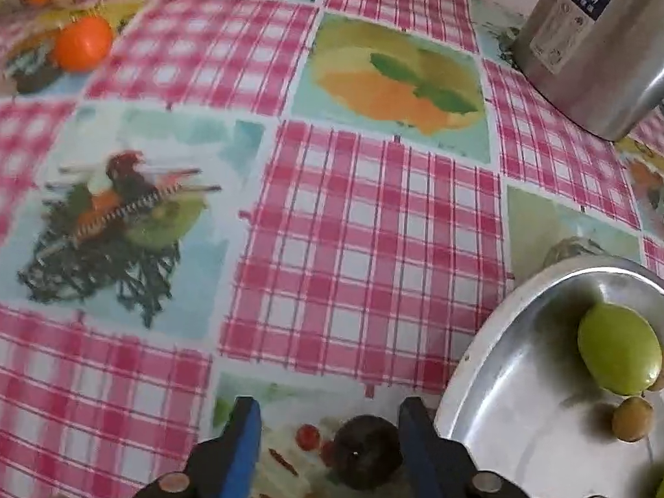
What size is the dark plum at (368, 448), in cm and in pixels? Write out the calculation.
Physical size: about 2.7 cm
Opposite edges: (343, 484), (389, 421)
Apparent size = sqrt((389 - 343)^2 + (484 - 421)^2) = 78 px
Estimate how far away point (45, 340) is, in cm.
13.5
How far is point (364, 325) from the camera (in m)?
0.157
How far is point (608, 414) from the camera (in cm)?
16.2
